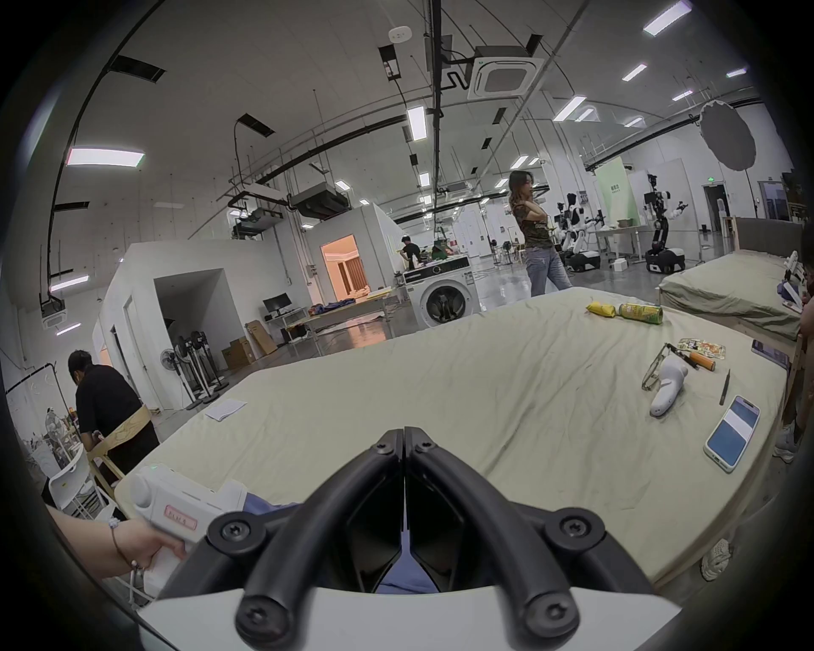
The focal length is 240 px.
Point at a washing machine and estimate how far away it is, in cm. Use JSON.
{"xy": [442, 292], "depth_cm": 212.4}
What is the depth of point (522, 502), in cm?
24.0
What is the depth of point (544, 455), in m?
0.299
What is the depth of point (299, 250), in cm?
638.4
